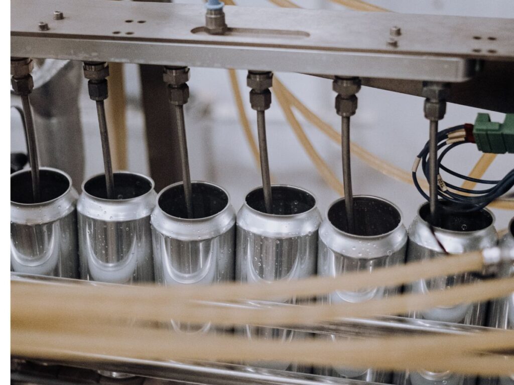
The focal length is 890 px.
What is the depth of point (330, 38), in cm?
65.3
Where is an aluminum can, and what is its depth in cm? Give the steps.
Position in the image: (276, 249)
Endpoints: (268, 368), (280, 185)
Apparent span = √((280 − 268)² + (368 − 185)²) = 183 px
Real span ≈ 14.2 cm
Distance = focal length × real span / apparent span = 890 × 14.2 / 183 = 69.1 cm
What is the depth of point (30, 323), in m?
0.58
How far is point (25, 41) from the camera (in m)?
0.67
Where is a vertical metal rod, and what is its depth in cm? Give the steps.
Position in the image: (347, 173)
Endpoints: (344, 116), (351, 232)
Apparent span = √((351 − 344)² + (232 − 116)²) = 116 px
Real span ≈ 8.7 cm
Distance = focal length × real span / apparent span = 890 × 8.7 / 116 = 66.7 cm
